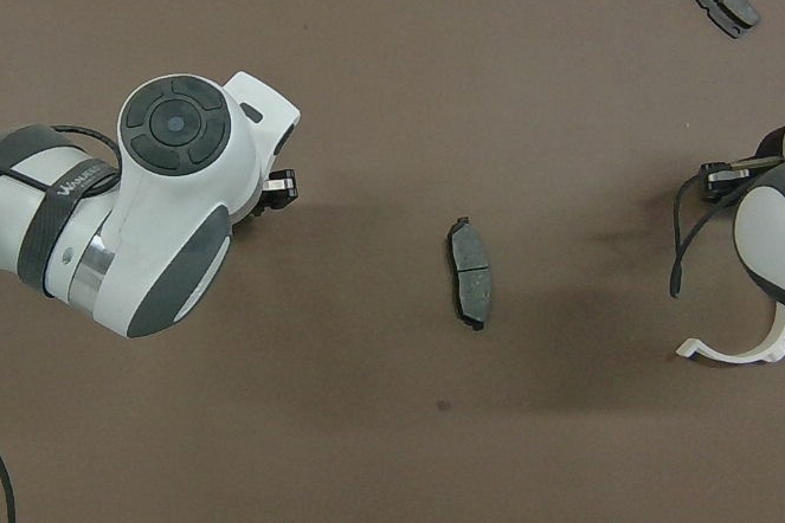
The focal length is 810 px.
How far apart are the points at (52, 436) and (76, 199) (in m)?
0.415
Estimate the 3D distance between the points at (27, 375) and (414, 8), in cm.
57.5
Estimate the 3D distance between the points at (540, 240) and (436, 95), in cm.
19.4
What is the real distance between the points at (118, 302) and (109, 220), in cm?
5.5
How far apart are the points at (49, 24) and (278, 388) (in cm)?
47.0
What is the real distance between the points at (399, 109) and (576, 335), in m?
0.305
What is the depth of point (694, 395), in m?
0.852
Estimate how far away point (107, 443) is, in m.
0.847
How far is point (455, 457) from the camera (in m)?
0.847
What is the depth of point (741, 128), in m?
0.892
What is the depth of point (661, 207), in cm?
87.1
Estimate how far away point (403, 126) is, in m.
0.889
